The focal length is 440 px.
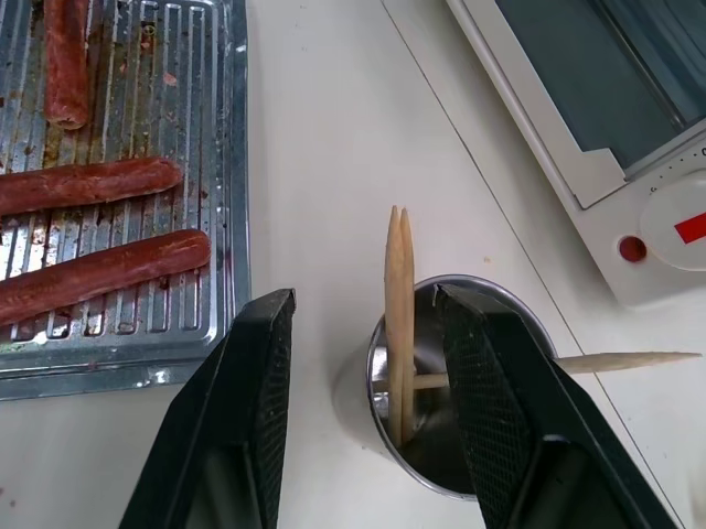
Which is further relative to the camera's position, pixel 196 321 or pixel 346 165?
pixel 346 165

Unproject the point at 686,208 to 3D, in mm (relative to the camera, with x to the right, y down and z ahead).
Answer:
(137, -22, 174)

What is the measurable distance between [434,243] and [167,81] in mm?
171

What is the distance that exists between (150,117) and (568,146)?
0.727 feet

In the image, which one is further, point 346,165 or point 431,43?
point 431,43

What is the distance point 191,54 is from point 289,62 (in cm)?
5.6

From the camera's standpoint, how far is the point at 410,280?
0.14m

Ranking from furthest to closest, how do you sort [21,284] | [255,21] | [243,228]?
[255,21] → [243,228] → [21,284]

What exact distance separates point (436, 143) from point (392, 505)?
203mm

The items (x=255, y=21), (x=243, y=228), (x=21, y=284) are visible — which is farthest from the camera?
(x=255, y=21)

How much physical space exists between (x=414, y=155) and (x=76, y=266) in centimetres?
18.7

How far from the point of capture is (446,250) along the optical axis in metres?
0.25

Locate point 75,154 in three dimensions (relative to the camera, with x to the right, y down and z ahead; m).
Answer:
(-0.132, -0.052, 0.210)

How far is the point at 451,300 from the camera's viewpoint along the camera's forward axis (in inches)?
3.57

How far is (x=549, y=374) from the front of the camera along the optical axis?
6.4 cm

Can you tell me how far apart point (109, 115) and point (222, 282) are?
10.9 cm

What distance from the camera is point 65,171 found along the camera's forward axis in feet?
0.62

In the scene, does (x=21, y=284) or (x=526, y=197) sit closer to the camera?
(x=21, y=284)

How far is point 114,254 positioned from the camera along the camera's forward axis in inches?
7.03

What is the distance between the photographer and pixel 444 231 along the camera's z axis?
25.1 centimetres

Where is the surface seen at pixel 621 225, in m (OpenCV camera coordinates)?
(0.136, -0.019, 0.213)

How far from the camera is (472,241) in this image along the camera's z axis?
0.25m

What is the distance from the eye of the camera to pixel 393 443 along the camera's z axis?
150mm
